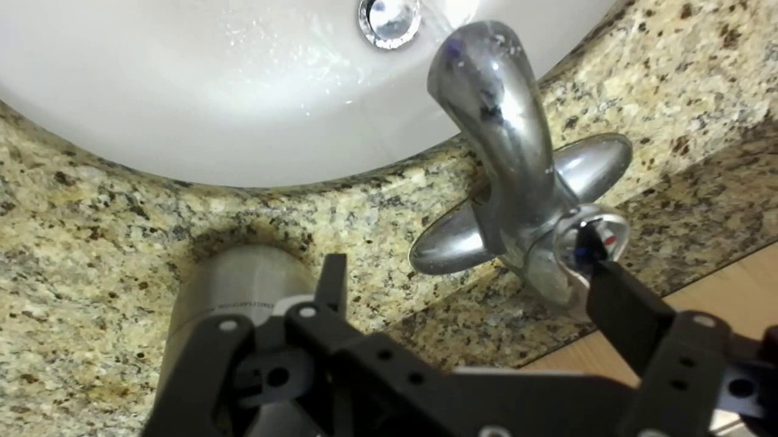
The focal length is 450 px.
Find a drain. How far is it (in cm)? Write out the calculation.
Pixel: (389, 19)
Opposite edges: (358, 25), (420, 25)
Apparent size = 420 - 358 = 62 px
True size ≈ 3.3 cm
Depth = focal length · true size / apparent size = 450 · 3.3 / 62 = 24.0 cm
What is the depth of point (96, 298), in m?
0.286
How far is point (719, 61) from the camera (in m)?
0.258
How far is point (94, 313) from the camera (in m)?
0.292
